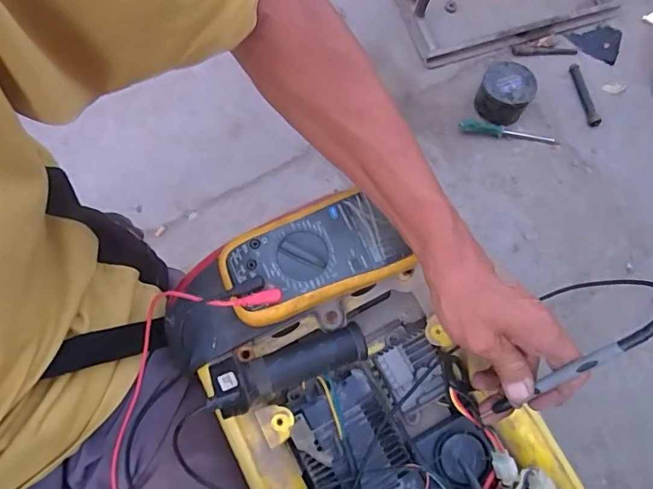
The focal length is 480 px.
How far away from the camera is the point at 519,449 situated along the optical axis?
0.434m

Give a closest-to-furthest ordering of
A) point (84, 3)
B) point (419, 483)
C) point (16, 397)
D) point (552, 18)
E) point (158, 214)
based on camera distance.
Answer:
1. point (84, 3)
2. point (16, 397)
3. point (419, 483)
4. point (158, 214)
5. point (552, 18)

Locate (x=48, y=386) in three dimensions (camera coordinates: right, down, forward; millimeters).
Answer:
(-230, 118, 400)

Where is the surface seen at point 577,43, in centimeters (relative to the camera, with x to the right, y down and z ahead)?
(64.4, -51.7, 123.8)

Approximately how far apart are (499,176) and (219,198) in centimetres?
66.2

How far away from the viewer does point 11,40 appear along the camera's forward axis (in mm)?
237

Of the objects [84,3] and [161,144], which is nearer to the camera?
[84,3]

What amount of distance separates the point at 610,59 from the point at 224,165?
3.294 ft

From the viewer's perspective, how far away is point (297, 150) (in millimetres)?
1144

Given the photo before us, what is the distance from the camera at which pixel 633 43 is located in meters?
1.231

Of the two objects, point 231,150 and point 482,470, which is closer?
point 482,470

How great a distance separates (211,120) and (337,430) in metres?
0.895

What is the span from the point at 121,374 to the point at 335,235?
0.772 ft

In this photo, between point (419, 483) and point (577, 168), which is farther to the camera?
point (577, 168)

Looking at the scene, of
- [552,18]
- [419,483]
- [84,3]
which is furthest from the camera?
[552,18]

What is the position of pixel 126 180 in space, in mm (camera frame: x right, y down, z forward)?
(-450, -144, 1084)

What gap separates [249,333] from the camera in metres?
0.439

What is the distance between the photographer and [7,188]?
27.3cm

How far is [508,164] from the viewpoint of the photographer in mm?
1131

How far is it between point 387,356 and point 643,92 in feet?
3.667

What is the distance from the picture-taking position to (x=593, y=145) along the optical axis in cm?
115.6

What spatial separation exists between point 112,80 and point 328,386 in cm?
30.6

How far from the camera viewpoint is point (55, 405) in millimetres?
403
